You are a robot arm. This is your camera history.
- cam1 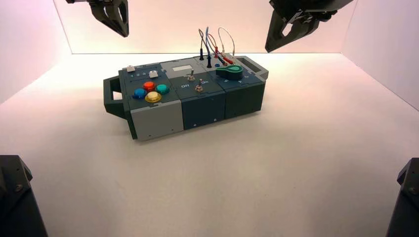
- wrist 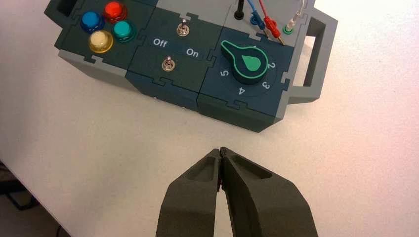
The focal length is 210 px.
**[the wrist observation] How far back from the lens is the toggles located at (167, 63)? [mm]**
274 mm

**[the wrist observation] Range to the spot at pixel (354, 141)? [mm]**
309 mm

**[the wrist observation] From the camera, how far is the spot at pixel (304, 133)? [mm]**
313 mm

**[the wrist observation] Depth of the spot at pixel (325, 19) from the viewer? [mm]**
288 mm

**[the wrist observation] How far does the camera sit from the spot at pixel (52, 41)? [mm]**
350 mm

